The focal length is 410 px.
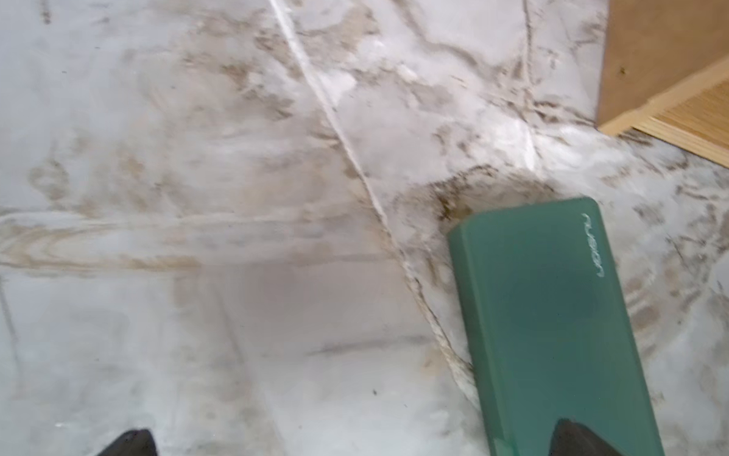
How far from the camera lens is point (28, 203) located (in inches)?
6.31

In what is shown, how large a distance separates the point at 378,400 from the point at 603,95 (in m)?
0.197

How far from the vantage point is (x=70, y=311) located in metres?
0.158

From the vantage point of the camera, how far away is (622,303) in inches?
7.40

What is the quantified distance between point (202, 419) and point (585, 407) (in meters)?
0.156

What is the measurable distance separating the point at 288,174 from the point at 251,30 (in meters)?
0.069

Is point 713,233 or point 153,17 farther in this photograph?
point 713,233

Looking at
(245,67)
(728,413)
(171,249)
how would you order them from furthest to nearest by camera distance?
1. (728,413)
2. (245,67)
3. (171,249)

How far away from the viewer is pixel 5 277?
154 millimetres

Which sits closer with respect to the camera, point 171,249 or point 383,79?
point 171,249

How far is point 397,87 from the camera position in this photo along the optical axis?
0.208m

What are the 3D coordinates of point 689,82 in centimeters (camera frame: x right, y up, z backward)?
(14.6, 6.1, -18.6)

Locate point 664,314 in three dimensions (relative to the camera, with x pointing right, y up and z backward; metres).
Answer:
(0.159, -0.042, -0.223)

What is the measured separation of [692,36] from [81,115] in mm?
273

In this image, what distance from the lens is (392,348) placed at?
0.186 m

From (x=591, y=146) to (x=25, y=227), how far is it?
273mm

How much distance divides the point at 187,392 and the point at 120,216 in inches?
2.85

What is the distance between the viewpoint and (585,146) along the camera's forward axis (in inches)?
9.04

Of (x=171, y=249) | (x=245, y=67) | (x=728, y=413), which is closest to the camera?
(x=171, y=249)

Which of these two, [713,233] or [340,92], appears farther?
[713,233]

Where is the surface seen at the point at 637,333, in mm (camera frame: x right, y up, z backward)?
(141, -51, -218)

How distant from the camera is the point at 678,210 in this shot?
23.8cm

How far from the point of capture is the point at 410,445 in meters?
0.181
